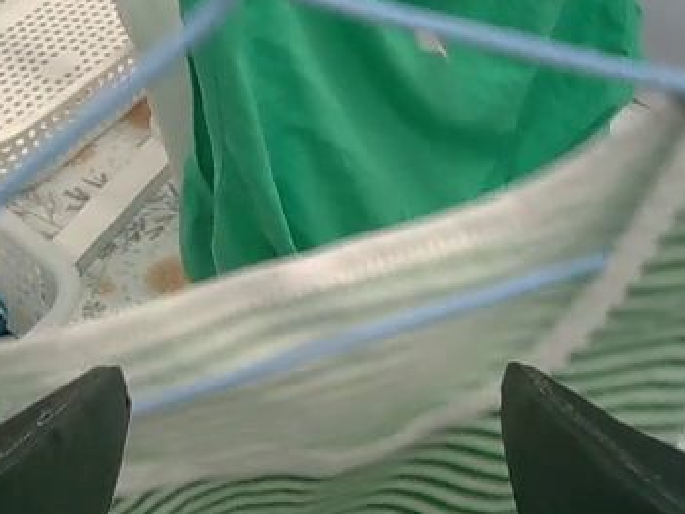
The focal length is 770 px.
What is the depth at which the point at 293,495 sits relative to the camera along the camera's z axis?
276 millimetres

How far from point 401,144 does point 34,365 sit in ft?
1.019

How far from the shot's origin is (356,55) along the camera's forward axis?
1.320 feet

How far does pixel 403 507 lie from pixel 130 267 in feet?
1.242

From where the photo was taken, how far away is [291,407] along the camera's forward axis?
239 mm

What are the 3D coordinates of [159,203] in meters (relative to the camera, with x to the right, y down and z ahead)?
(-0.152, -0.045, 0.640)

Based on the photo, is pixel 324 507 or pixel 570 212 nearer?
pixel 570 212

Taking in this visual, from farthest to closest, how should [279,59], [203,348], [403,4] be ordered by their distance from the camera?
[403,4] → [279,59] → [203,348]

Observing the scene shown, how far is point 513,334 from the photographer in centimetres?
24.4

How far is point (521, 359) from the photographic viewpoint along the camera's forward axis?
249mm

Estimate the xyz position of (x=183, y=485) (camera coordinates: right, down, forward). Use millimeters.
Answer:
(-53, 76, 253)

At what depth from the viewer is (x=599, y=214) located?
0.738 feet

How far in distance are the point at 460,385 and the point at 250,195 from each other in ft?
0.633

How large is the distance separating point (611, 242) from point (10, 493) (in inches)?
7.29

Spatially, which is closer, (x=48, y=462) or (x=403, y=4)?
(x=48, y=462)

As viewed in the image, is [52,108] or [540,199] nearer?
[540,199]

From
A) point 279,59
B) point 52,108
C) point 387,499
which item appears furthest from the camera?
point 52,108

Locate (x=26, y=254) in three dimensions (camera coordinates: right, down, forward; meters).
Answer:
(-0.203, -0.002, 0.489)

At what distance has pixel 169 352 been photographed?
215mm

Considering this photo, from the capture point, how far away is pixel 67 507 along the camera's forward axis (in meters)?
0.112

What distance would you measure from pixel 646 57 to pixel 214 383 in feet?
2.016

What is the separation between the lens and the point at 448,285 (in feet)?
0.757

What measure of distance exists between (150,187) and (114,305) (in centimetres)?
10.6
